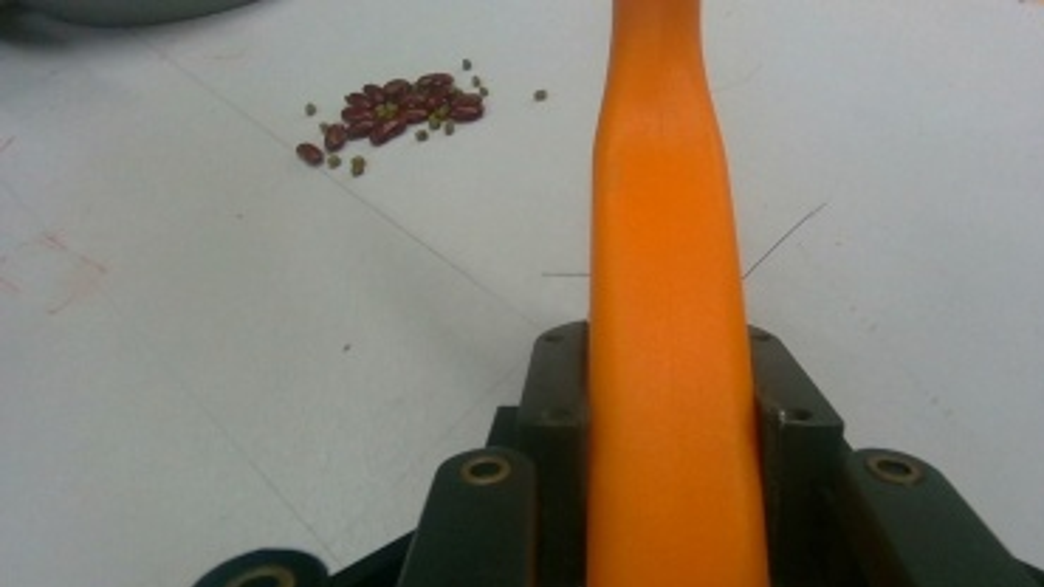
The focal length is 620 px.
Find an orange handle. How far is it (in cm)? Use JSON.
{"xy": [675, 568], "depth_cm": 7.2}
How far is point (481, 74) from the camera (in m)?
0.289
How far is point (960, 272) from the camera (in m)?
0.214
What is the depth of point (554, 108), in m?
0.273
